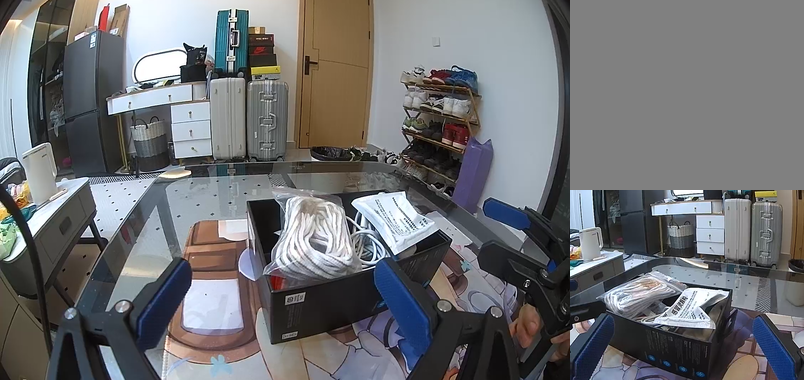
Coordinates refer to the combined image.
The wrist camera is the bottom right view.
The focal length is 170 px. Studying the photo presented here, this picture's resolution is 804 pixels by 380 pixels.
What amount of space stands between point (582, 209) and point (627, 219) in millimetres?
1379

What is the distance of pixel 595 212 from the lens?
2604 mm

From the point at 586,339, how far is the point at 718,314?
0.15 meters

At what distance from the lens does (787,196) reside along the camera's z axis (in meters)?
1.69

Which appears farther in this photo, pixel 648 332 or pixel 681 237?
pixel 681 237

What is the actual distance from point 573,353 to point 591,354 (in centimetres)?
1.1

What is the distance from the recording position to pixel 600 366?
0.20m

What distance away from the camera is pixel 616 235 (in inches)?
104.66

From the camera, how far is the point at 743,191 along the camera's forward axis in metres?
1.57

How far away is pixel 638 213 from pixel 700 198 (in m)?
0.90

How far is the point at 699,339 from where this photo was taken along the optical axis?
0.15 m

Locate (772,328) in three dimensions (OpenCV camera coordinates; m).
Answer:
(0.050, 0.027, 0.089)

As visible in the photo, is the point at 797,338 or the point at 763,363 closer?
the point at 763,363

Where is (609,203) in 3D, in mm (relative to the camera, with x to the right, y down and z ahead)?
(-1348, -1388, 2447)

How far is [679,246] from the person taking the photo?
2145 millimetres

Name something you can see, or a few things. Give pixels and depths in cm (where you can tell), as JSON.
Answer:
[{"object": "black open box", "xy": [676, 350], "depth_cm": 17.2}, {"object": "glass table", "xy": [799, 282]}, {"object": "white printed pouch", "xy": [692, 308], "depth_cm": 19.6}]

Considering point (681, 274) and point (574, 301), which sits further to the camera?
point (681, 274)

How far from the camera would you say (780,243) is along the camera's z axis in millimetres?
1582
